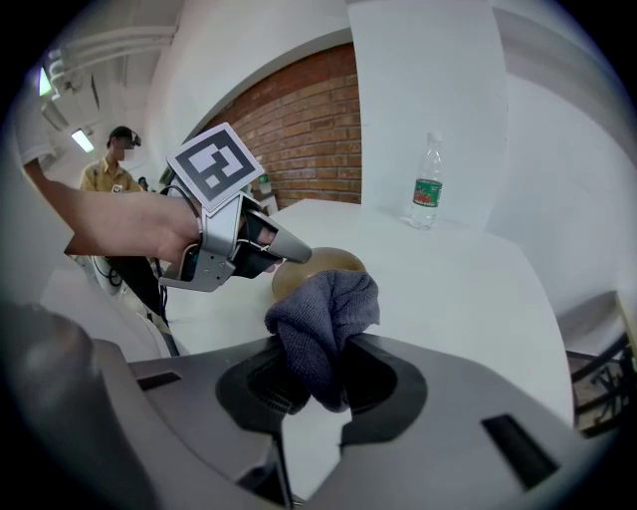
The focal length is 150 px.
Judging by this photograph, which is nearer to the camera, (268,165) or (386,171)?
(386,171)

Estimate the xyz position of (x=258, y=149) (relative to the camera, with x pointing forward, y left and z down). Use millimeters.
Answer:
(795, 412, -677)

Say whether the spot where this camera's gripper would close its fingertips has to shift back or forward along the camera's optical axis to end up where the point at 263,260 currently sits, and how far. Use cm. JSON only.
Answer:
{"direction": "forward", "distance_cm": 8.3}

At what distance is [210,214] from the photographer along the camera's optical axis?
100 millimetres

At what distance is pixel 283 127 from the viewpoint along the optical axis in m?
0.640

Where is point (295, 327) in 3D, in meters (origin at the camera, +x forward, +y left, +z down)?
(0.087, 0.017, 0.043)

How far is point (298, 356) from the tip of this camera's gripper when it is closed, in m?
0.030

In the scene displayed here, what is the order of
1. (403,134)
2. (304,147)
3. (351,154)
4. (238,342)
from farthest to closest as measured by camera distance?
(304,147) → (351,154) → (403,134) → (238,342)

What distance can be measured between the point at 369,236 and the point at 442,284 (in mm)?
178

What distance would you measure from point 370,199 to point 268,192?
0.692 meters

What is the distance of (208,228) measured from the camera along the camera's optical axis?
102mm

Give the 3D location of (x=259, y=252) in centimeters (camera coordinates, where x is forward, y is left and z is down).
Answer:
(17.9, 8.0, -0.5)

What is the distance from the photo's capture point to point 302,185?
79.9 centimetres

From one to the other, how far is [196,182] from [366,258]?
10.18 inches

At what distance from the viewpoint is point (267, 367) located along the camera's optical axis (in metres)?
0.063

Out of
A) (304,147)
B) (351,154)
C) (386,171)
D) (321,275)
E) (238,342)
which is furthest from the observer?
(304,147)

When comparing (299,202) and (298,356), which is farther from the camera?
(299,202)

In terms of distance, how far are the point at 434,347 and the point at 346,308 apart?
0.134 meters

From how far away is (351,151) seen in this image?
1.863 ft

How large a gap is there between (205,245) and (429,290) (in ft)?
0.901

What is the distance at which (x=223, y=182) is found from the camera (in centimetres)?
10.1

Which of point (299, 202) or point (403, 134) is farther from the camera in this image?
point (299, 202)

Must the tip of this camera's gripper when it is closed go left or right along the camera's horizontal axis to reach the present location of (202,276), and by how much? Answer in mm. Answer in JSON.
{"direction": "left", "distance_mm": 109}

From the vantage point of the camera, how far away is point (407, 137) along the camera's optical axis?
1.028 feet

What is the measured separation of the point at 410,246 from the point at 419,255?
0.108ft

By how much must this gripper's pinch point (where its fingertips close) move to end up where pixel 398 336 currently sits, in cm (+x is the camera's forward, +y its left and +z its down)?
(4.7, -9.5, 4.0)

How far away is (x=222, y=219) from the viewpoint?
0.353 feet
